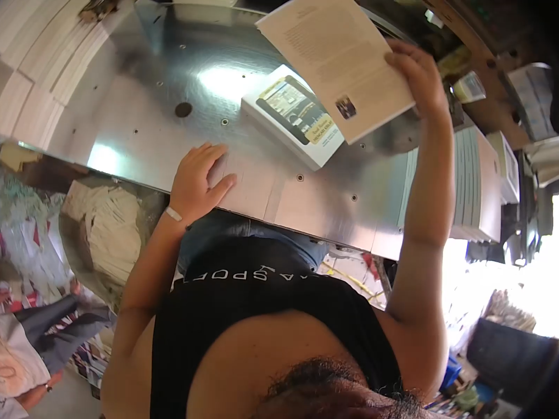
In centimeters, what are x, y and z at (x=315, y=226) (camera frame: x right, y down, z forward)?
(8.3, 3.8, 48.6)

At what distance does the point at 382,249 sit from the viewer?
0.511m

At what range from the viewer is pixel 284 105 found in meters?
0.410

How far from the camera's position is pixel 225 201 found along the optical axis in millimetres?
428

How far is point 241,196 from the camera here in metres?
0.434

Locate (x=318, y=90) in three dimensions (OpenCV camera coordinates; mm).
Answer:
(57, -160, 259)

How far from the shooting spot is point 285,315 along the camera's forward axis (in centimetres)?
20.4

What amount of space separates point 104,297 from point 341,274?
124.4 cm

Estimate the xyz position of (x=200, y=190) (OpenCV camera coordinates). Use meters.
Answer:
(-0.138, -0.034, 0.362)

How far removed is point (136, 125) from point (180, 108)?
0.264 meters

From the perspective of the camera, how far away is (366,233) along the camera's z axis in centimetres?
65.9

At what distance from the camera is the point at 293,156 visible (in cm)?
45.3

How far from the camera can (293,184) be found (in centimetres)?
45.3

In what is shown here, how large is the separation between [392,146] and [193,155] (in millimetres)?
618

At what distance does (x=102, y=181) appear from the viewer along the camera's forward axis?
1.888 feet
